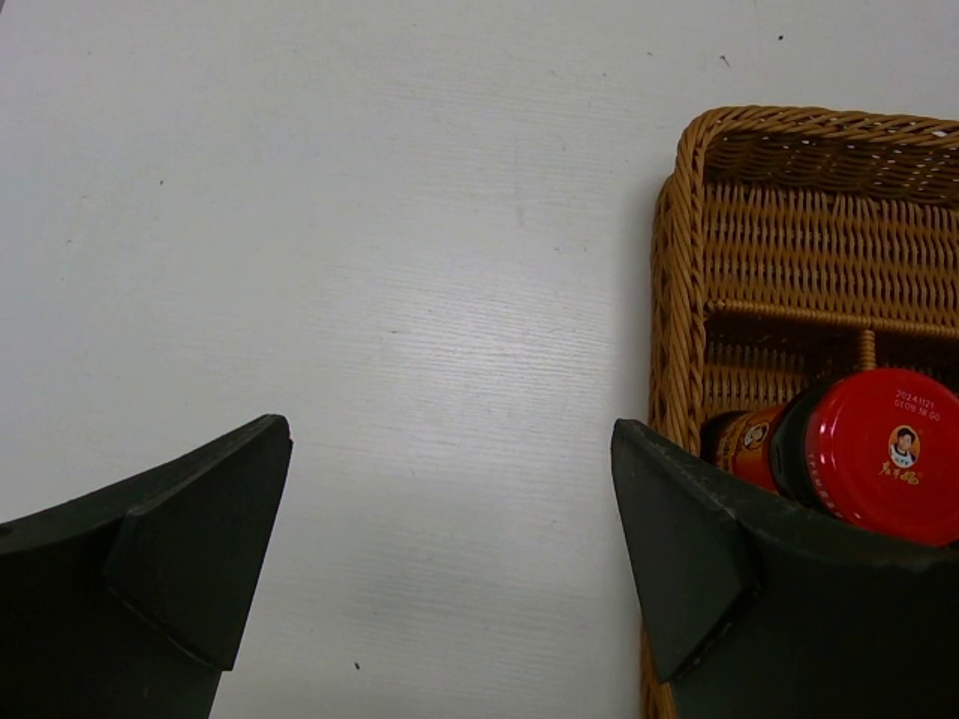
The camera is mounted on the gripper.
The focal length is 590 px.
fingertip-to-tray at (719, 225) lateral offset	Right 167mm.
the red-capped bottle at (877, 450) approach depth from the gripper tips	29mm.
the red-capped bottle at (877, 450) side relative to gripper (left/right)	Right.
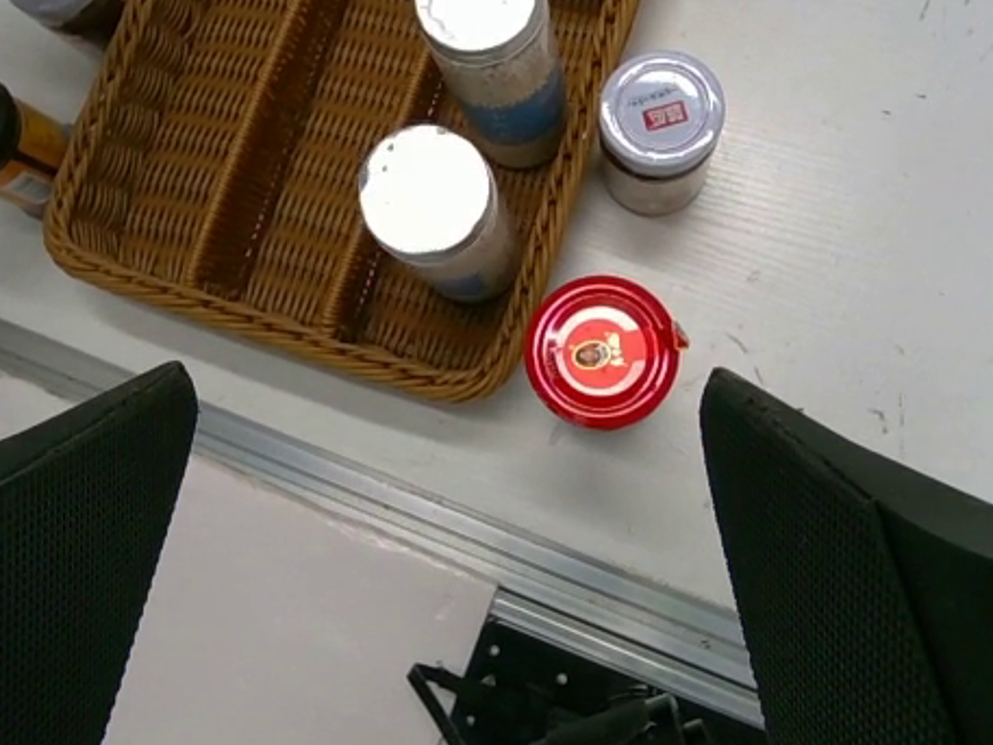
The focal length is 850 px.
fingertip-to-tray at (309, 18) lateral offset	Left 100mm.
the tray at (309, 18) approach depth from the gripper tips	370mm.
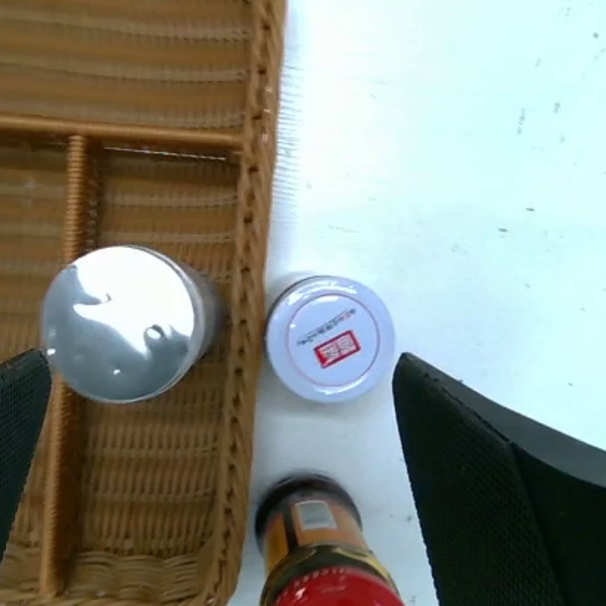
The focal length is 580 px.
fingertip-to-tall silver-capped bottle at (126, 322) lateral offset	Left 37mm.
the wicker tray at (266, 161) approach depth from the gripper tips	165mm.
